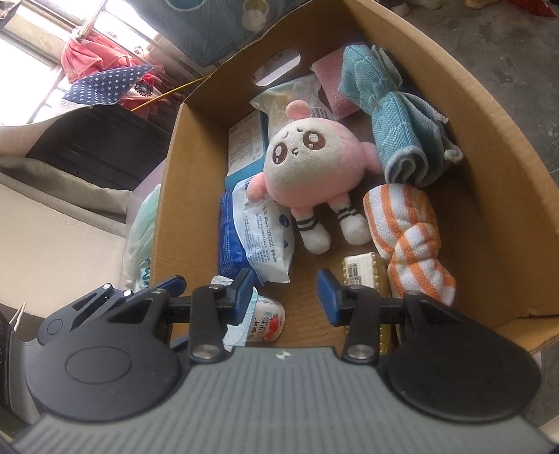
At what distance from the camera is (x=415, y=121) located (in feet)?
0.562

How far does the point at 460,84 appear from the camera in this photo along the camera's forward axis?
0.100 metres

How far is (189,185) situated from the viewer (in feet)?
1.005

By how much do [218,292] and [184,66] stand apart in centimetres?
166.3

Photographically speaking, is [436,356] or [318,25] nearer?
[436,356]

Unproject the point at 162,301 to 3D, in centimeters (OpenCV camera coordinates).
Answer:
(-4.0, 2.6, 8.2)

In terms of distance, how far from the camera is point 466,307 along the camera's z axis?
0.159 m

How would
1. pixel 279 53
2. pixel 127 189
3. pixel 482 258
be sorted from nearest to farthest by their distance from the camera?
pixel 482 258 → pixel 279 53 → pixel 127 189

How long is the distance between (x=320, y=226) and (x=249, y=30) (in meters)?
1.308

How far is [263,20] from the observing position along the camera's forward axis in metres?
1.016

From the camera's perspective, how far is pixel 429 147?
0.555ft

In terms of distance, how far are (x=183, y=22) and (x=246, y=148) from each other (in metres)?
1.185

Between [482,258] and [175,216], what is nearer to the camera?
[482,258]

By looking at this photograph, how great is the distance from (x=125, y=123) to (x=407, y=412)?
1096 millimetres

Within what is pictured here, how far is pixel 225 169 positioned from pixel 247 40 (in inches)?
46.32

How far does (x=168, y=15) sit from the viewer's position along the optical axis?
0.910 m

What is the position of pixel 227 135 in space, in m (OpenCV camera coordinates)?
(-0.086, -0.151, 0.408)

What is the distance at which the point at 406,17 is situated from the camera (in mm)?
798

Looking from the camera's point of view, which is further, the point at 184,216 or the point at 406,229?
the point at 184,216

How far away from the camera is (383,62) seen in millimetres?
196

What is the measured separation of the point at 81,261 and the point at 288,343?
633mm

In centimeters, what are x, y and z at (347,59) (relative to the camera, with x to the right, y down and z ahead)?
(6.6, -16.4, 21.4)

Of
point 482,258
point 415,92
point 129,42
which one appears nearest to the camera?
point 482,258
